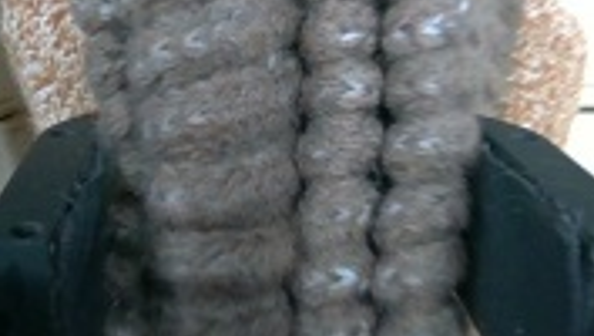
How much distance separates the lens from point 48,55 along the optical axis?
101 mm

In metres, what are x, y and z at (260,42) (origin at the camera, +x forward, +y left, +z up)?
(0.087, 0.005, 0.015)

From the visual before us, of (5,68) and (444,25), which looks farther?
(5,68)

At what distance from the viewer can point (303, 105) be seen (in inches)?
3.59

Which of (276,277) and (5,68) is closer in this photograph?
(276,277)

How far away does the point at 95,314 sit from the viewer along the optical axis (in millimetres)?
85

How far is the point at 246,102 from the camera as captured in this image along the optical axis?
0.086 m

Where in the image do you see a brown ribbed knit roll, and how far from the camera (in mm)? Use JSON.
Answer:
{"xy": [290, 169], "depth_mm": 90}

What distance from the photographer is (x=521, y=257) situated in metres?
0.084

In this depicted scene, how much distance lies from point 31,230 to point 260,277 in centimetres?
2.8

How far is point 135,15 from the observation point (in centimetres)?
8.6

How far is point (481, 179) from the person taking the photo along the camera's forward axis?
3.60 inches

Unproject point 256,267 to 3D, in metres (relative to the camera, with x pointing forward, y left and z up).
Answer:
(0.087, 0.005, -0.011)

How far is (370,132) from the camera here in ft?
0.298

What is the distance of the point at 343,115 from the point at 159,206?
0.025 m
